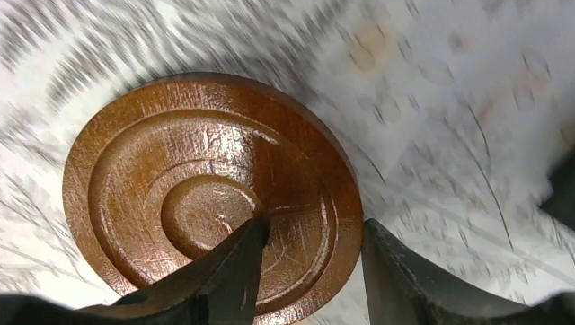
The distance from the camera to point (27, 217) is one hundred sixty-three millimetres.
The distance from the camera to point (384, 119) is one hundred thirty-two millimetres.
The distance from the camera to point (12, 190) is one hundred fifty-eight millimetres.
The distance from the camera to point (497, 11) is one hundred fifteen millimetres.
